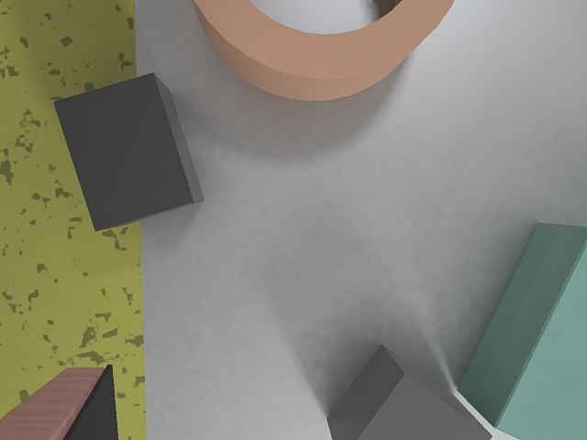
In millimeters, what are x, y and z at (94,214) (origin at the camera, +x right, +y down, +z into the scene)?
(-75, -2, 207)

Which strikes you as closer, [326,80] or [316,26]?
[326,80]

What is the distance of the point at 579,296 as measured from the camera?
0.21 metres

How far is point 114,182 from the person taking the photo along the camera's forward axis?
0.677 feet

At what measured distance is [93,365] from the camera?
0.25 m

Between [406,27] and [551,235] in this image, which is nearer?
[406,27]

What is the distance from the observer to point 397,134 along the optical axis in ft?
0.82

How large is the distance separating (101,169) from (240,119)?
0.221 feet

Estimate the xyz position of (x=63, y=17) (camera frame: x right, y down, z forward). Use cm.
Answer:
(-10.0, -8.8, 23.9)

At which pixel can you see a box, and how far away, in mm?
(537, 344), 213 mm

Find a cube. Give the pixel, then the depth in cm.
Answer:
[400, 406], 21.1 cm

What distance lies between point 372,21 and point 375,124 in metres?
0.05

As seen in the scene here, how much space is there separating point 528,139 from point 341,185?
0.291 ft

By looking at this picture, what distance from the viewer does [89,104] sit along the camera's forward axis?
205mm

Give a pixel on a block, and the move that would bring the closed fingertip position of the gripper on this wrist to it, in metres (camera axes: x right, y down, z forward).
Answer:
[128, 151], offset (-0.073, -0.057, 0.112)

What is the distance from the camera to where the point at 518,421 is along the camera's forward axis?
213 mm

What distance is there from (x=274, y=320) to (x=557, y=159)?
0.15 m

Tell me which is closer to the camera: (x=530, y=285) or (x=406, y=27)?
(x=406, y=27)

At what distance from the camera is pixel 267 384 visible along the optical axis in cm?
25.1

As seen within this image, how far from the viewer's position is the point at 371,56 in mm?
199
